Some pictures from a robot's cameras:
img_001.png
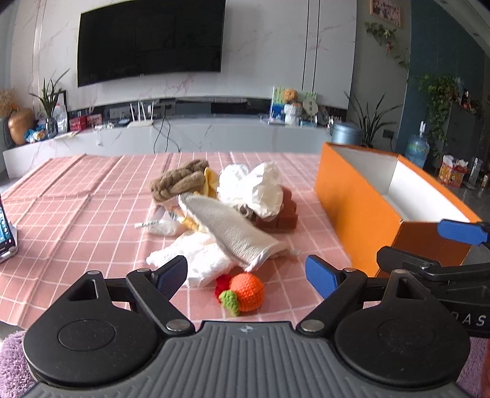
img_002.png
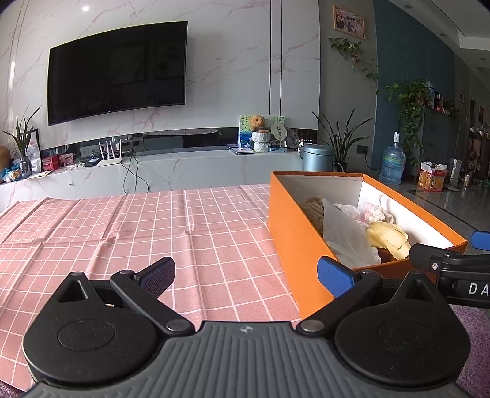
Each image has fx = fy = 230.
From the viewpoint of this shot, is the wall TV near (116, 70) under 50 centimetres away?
no
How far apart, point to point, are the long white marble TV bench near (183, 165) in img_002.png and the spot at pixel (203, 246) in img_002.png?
roughly 127.5 centimetres
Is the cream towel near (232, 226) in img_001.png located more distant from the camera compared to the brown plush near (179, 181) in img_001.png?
no
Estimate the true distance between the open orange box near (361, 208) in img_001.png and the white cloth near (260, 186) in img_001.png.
roughly 14.4 centimetres
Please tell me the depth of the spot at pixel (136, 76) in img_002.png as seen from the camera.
roughly 134.9 centimetres
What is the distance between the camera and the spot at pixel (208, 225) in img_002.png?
roughly 46.2 centimetres
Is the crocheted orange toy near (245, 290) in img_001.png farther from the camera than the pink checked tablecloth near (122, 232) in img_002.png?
no
